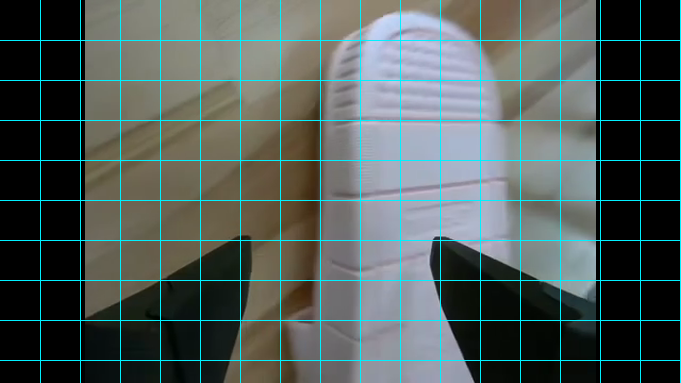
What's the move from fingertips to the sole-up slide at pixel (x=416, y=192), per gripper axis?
Should be 0.028 m to the right, 0.011 m up and 0.029 m forward.
